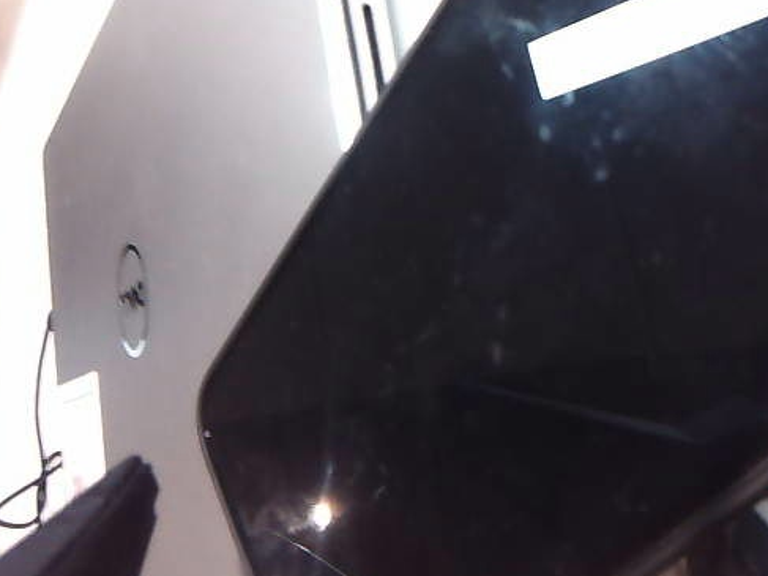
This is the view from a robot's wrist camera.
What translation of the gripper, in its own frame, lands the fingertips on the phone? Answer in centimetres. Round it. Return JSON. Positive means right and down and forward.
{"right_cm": 2, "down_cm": -2, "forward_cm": 1}
